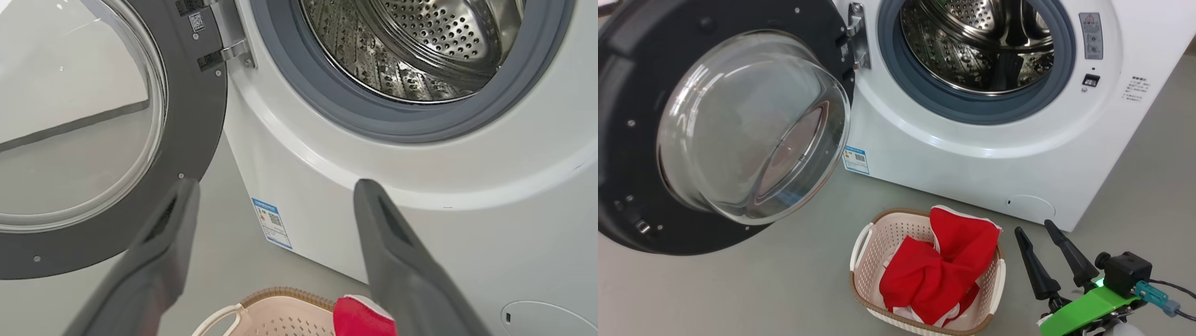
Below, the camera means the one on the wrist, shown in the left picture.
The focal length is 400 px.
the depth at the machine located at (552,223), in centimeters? I'd estimate 37.1 cm.
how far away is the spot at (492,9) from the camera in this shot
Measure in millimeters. Approximately 600 mm.
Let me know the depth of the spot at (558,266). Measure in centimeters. The depth is 39.2 cm.
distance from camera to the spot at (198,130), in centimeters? Depth: 48.8 cm.
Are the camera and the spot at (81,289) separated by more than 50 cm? Yes.
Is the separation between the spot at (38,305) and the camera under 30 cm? No.
